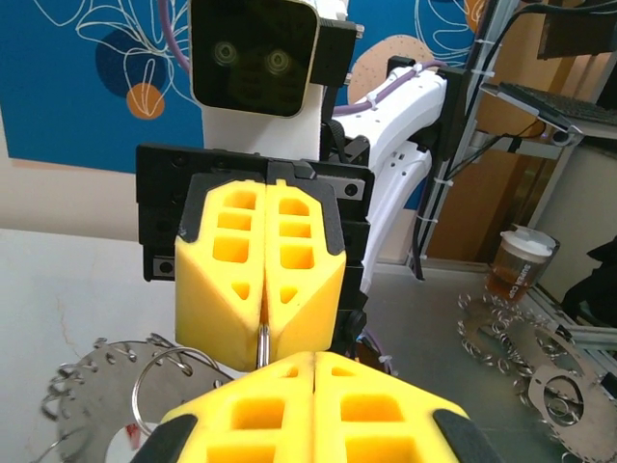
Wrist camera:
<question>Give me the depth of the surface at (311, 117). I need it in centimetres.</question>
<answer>15.9 cm from the camera.</answer>
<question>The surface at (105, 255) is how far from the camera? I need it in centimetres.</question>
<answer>About 67.0 cm from the camera.</answer>
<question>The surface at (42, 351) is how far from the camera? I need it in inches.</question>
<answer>Around 18.4 in.</answer>
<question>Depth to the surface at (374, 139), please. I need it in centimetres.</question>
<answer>Its depth is about 33.1 cm.</answer>
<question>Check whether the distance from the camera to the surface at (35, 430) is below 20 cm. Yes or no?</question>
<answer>No.</answer>
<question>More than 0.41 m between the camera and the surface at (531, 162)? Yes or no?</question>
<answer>Yes.</answer>
